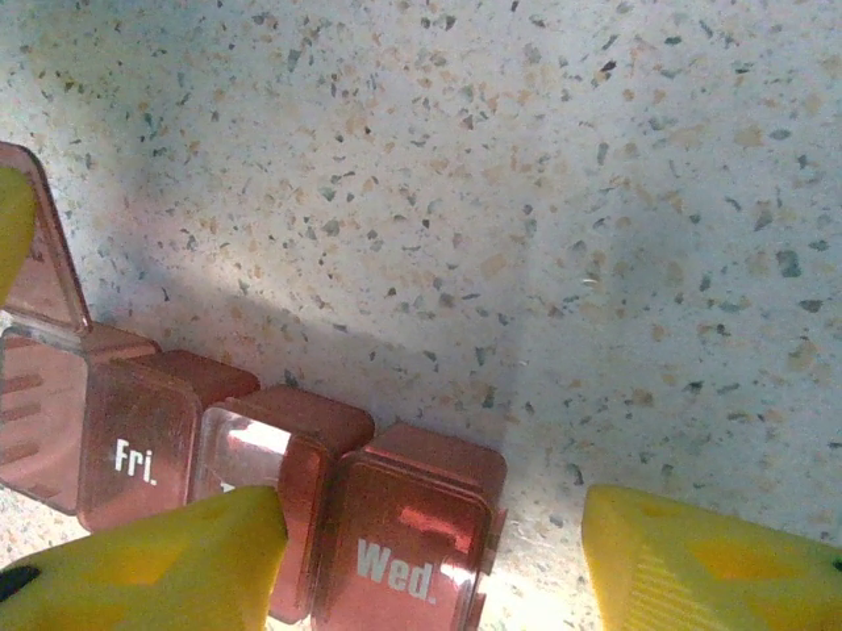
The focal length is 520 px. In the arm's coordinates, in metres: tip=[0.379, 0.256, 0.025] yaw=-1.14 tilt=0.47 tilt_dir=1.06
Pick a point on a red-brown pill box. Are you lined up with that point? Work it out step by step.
Red-brown pill box: at (413, 519)
Spot straight below the gripper: (430, 511)
Error right in the picture ≈ -0.001 m
Error up in the picture ≈ 0.002 m
Picture right, in the arm's axes = (cos(yaw), sin(yaw)) = (cos(-1.14), sin(-1.14)) = (0.418, -0.909)
Picture up, in the arm's axes = (-sin(yaw), cos(yaw)) = (0.909, 0.418)
Move = error right × picture right + error up × picture up = -0.001 × (0.418, -0.909) + 0.002 × (0.909, 0.418) = (0.001, 0.002) m
Goal = tip + move = (0.379, 0.256) + (0.001, 0.002) = (0.380, 0.258) m
Length of the move = √(0.001² + 0.002²) = 0.002 m
Lined up (within 0.02 m)? 0.002 < 0.02, so yes
